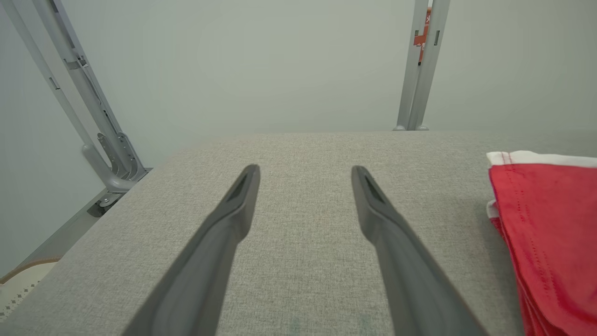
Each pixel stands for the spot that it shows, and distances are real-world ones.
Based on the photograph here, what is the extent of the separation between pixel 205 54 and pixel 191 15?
98mm

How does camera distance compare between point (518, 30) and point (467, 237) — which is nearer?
point (467, 237)

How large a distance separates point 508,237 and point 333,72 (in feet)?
1.860

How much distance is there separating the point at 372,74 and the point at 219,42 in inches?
16.97

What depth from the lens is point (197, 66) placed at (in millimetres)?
665

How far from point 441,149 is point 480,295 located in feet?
0.709

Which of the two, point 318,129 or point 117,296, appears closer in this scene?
point 117,296

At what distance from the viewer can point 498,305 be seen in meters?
0.158

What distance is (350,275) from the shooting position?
18.8cm

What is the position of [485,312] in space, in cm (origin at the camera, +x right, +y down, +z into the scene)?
(13.5, 10.9, 15.6)

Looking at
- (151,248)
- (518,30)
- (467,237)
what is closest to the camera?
(467,237)

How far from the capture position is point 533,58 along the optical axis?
0.552 meters

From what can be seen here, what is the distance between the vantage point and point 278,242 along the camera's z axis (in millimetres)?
221

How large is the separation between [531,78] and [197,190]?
847 mm

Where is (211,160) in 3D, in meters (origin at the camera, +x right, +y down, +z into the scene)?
(-0.141, -0.001, 0.371)

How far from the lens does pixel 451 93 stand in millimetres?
629

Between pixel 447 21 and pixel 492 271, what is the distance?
598 millimetres

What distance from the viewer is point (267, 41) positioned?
0.608 metres

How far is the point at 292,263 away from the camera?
0.661 feet

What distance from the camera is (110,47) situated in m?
0.657

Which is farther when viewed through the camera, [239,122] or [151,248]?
[239,122]

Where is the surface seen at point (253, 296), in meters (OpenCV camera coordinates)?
(-0.036, 0.110, 0.183)

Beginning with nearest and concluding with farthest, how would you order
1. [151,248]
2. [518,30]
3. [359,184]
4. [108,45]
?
[359,184], [151,248], [518,30], [108,45]
